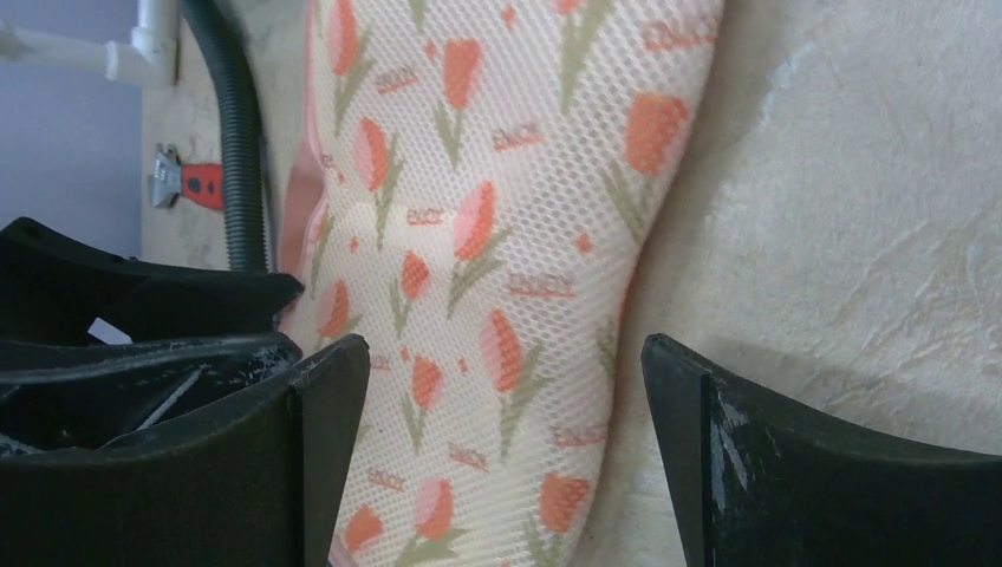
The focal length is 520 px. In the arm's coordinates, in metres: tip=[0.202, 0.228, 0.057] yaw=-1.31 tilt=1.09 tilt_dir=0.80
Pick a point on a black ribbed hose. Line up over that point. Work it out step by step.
Black ribbed hose: pixel (218, 38)
Spot straight below the gripper: (546, 338)
Gap right in the picture: about -0.297 m
Gap up in the picture: about 0.188 m
Picture right, in the arm's axes = (cos(yaw), sin(yaw)) = (cos(-1.31), sin(-1.31)) = (0.258, -0.966)
Picture up, in the arm's axes = (-sin(yaw), cos(yaw)) = (0.966, 0.258)
Move = gap right * picture right + gap up * picture up = -0.297 * (0.258, -0.966) + 0.188 * (0.966, 0.258) = (0.105, 0.335) m
Target = tip + move = (0.202, 0.228) + (0.105, 0.335) = (0.307, 0.563) m
Length of the move = sqrt(0.105^2 + 0.335^2) = 0.351 m
Lined up before moving (within 0.02 m)? 0.351 >= 0.02, so no
